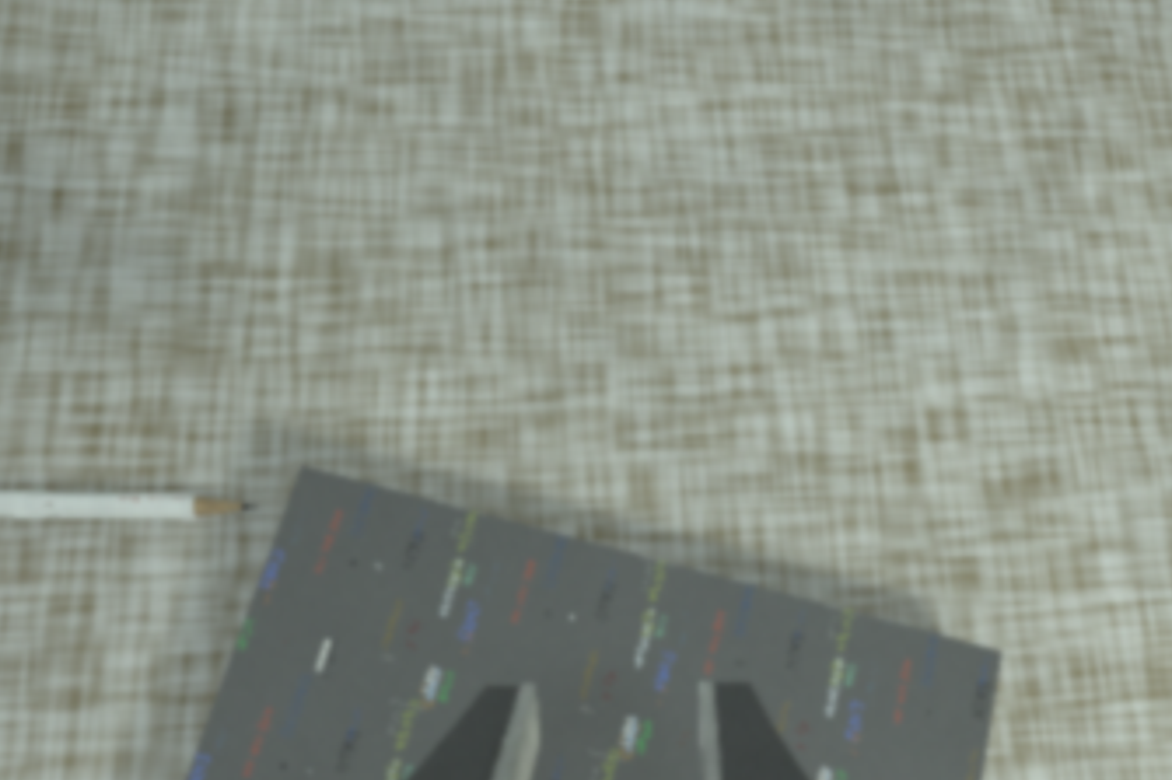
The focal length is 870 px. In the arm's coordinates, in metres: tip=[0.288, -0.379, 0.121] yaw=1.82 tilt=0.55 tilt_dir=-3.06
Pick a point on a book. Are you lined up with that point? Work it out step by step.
Book: pixel (610, 771)
Where the gripper would land: (606, 704)
Error right in the image ≈ 0.001 m
Error up in the image ≈ -0.017 m
Image right, in the arm's axes = (cos(yaw), sin(yaw)) = (cos(1.82), sin(1.82)) = (-0.247, 0.969)
Image up, in the arm's axes = (-sin(yaw), cos(yaw)) = (-0.969, -0.247)
Move = error right * image right + error up * image up = 0.001 * (-0.247, 0.969) + (-0.017) * (-0.969, -0.247) = (0.016, 0.005) m
New position = tip + move = (0.288, -0.379) + (0.016, 0.005) = (0.304, -0.374) m
Distance to move = sqrt(0.016^2 + 0.005^2) = 0.017 m
Lined up (within 0.02 m)? 0.017 < 0.02, so yes
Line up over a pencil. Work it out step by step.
Pencil: pixel (1, 505)
Where the gripper would land: (606, 704)
Error right in the image ≈ -0.166 m
Error up in the image ≈ 0.057 m
Image right, in the arm's axes = (cos(yaw), sin(yaw)) = (cos(1.82), sin(1.82)) = (-0.247, 0.969)
Image up, in the arm's axes = (-sin(yaw), cos(yaw)) = (-0.969, -0.247)
Move = error right * image right + error up * image up = -0.166 * (-0.247, 0.969) + 0.057 * (-0.969, -0.247) = (-0.014, -0.175) m
New position = tip + move = (0.288, -0.379) + (-0.014, -0.175) = (0.274, -0.554) m
Distance to move = sqrt((-0.014)^2 + (-0.175)^2) = 0.176 m
Lined up already (within 0.02 m)? 0.176 >= 0.02, so no
